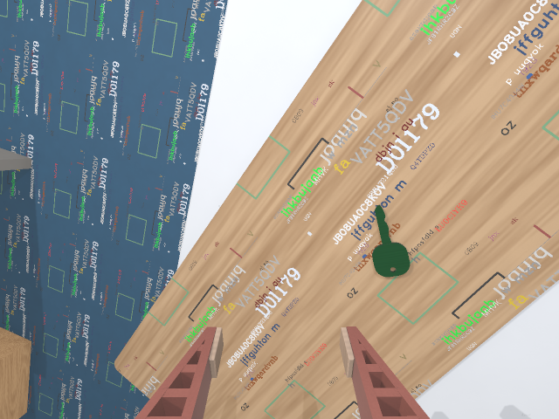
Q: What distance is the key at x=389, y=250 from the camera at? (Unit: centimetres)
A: About 22.9 centimetres.
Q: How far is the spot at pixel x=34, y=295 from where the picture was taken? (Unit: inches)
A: About 57.1 inches.
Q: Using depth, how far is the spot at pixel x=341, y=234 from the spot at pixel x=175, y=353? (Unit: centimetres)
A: About 19.4 centimetres.
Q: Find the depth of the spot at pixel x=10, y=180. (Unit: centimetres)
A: About 135.3 centimetres.
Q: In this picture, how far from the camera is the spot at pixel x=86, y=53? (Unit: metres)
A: About 1.154 metres.
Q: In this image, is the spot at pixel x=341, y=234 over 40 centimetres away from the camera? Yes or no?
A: No.
